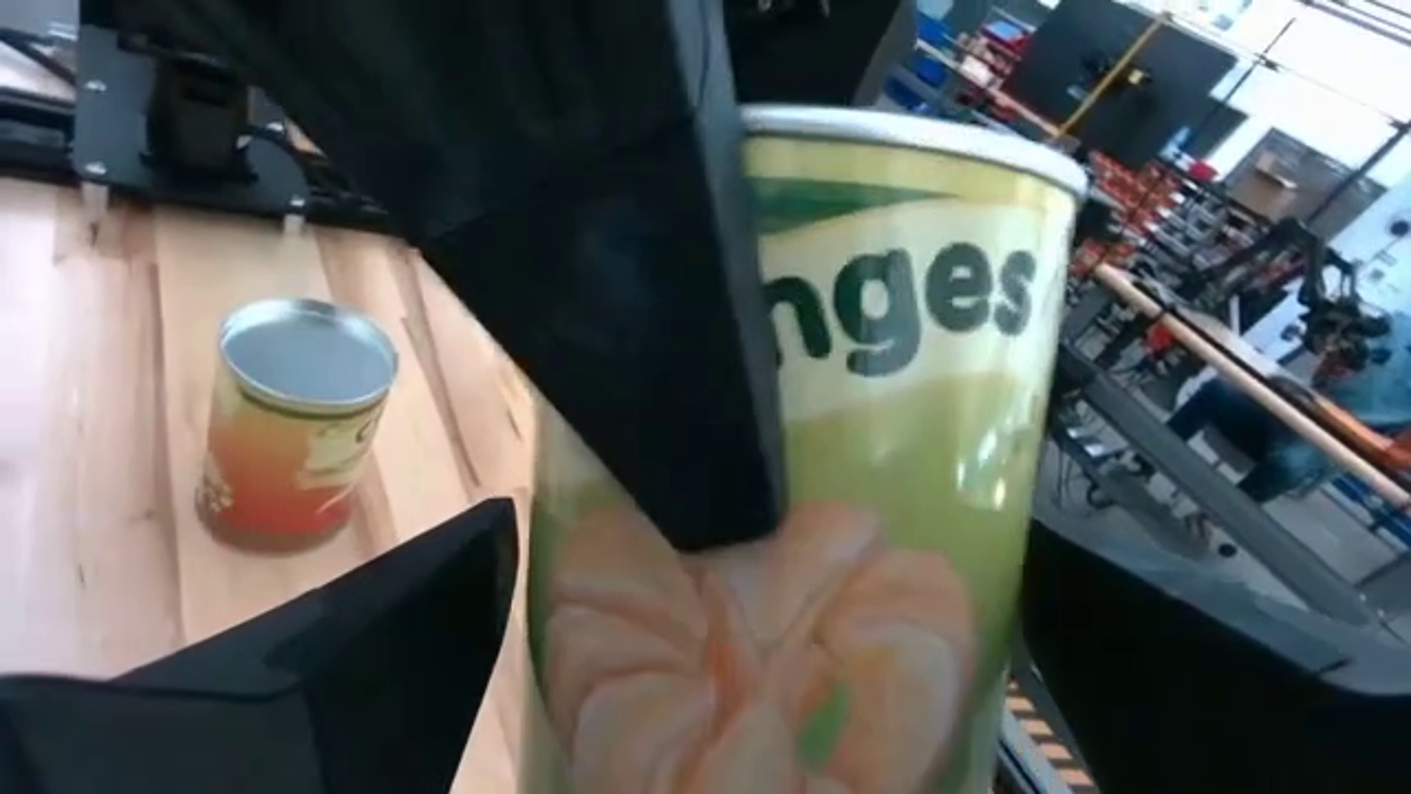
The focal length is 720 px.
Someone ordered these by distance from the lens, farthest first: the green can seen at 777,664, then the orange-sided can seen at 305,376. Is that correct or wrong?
Wrong
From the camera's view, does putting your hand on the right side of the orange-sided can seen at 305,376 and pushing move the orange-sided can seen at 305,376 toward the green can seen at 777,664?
No
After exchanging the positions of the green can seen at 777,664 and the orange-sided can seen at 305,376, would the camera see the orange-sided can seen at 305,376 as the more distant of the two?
No
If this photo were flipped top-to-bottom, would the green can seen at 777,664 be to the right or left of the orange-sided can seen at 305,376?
Right
